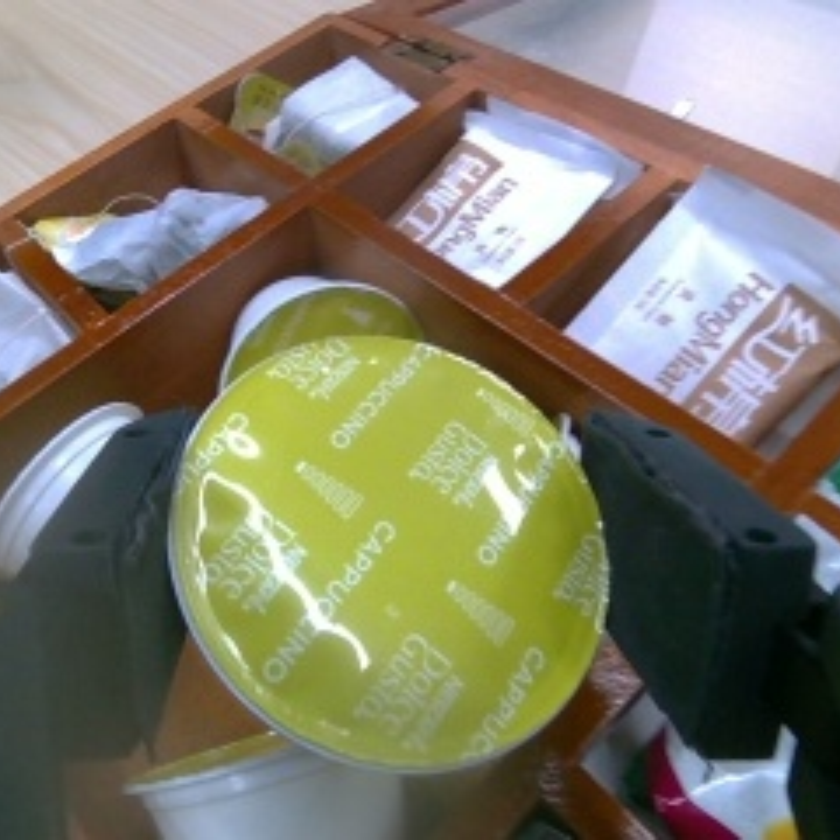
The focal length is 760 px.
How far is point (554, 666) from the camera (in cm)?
8.1
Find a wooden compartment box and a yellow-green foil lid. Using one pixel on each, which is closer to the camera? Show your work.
Wooden compartment box: at (141, 358), depth ≈ 18.8 cm
Yellow-green foil lid: at (390, 565), depth ≈ 8.3 cm
Comparison: 8.3 < 18.8
Answer: yellow-green foil lid
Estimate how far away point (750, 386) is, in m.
0.158
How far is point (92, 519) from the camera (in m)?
0.076
